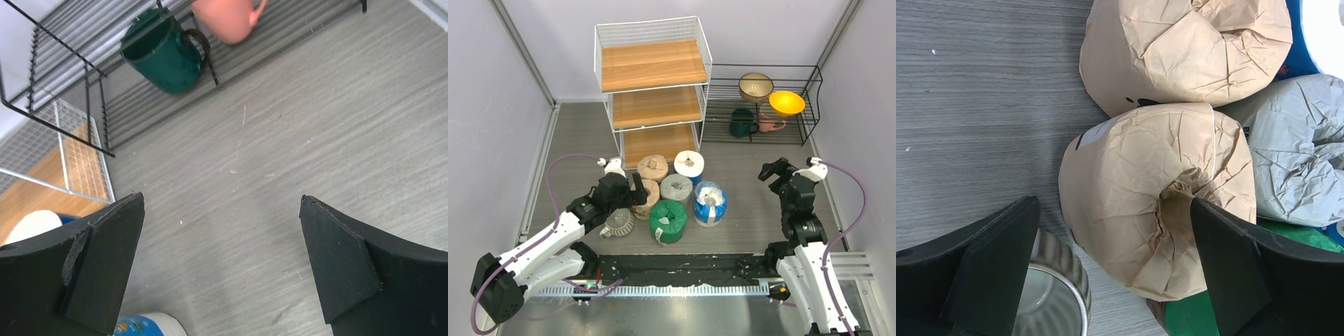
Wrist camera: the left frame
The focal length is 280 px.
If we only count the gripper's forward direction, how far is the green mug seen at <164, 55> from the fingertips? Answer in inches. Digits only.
9.8
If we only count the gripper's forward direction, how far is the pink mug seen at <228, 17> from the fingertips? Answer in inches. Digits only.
11.3
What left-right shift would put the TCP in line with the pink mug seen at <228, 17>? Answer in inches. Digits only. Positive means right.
0.2
